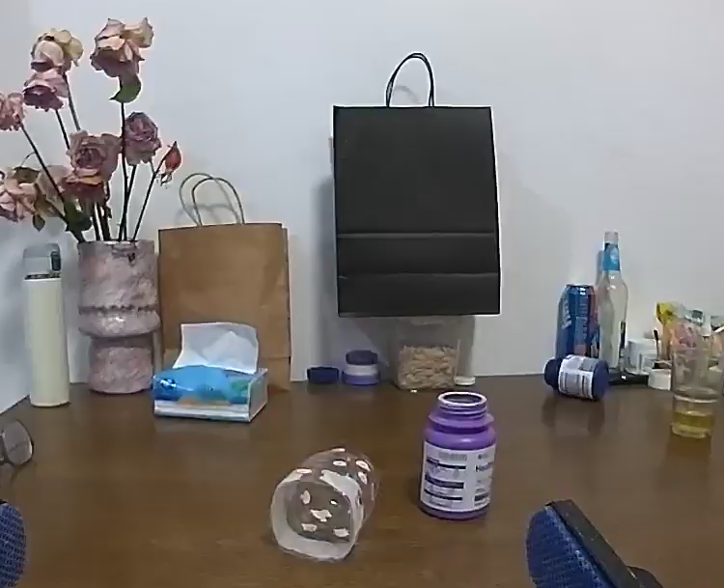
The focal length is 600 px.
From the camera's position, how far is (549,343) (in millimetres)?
1087

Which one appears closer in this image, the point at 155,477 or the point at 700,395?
the point at 155,477

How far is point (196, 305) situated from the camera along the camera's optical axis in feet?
3.016

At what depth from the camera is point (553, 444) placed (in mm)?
668

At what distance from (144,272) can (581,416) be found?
0.679 meters

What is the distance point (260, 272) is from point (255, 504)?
1.617ft

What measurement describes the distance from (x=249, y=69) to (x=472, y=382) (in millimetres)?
650

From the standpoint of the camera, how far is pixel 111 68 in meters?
0.657

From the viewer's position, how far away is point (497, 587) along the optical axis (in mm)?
364

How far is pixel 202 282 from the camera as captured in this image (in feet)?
3.019

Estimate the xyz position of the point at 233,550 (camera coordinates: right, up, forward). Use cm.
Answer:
(-9.3, -19.2, 40.9)

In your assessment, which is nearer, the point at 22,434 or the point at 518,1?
the point at 22,434

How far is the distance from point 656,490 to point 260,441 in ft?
1.461

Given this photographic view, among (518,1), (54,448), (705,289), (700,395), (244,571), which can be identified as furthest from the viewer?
(705,289)

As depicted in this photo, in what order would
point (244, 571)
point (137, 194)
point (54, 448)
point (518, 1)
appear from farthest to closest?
point (518, 1) > point (137, 194) > point (54, 448) > point (244, 571)

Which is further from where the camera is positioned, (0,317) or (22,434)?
(0,317)

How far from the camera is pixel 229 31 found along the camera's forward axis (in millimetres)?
944

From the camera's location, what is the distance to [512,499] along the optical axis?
1.686ft

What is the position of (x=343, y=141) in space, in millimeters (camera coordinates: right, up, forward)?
(-25, 232, 886)

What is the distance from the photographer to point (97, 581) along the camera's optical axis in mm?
343

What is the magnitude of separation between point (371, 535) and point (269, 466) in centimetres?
17.8

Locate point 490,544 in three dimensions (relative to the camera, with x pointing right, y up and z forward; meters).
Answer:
(0.105, -0.191, 0.428)

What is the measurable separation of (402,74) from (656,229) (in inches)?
23.33
